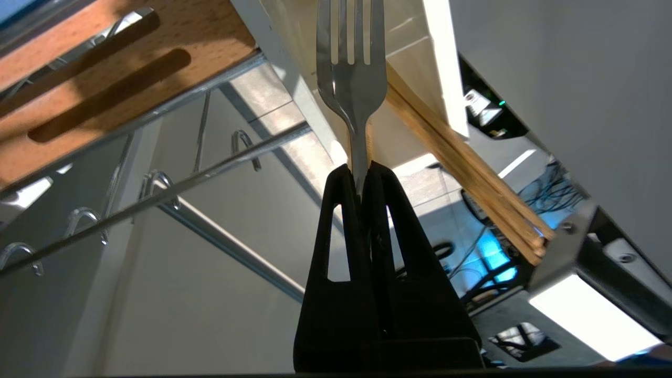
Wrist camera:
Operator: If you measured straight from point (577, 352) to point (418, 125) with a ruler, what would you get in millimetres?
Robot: approximately 339 millimeters
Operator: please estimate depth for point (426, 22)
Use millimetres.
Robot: approximately 152 millimeters
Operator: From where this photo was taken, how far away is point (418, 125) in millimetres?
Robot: approximately 200 millimeters
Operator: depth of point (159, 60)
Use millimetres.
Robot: approximately 141 millimeters
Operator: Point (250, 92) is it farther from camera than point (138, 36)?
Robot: yes
